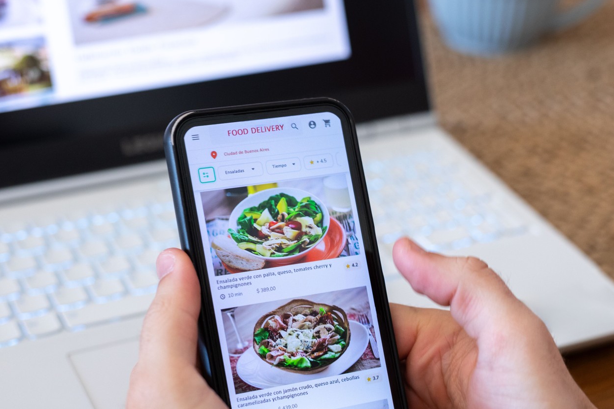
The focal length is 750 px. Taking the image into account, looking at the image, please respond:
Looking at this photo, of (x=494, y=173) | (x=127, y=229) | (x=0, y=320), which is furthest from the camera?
(x=494, y=173)

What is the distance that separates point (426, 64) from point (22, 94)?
417 millimetres

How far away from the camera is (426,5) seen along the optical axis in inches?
39.5

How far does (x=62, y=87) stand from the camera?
588 mm

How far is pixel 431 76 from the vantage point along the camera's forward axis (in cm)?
85

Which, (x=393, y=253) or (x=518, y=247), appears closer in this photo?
(x=393, y=253)

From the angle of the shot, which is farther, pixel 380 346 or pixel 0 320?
pixel 0 320

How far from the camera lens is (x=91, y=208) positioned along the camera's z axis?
601 millimetres

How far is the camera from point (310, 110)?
0.40 m

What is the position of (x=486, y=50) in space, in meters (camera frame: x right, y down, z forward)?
(0.21, -0.18, 0.89)

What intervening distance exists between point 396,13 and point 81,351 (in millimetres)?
394

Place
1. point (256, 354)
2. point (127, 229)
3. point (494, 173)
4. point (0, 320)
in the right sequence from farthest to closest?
point (494, 173) > point (127, 229) > point (0, 320) > point (256, 354)

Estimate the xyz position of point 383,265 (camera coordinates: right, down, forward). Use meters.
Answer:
(0.05, 0.04, 0.54)

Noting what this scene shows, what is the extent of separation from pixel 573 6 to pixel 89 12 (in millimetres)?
620

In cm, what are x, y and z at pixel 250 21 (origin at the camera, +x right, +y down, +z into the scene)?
(-5, -15, 63)

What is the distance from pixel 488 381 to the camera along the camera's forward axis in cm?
36

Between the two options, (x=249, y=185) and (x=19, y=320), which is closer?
(x=249, y=185)

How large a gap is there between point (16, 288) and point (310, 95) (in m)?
0.29

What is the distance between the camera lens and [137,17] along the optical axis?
0.60 metres

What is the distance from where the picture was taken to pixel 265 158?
0.40 metres

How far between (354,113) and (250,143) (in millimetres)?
284

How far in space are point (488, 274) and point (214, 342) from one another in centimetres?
14

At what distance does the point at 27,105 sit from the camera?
58 cm
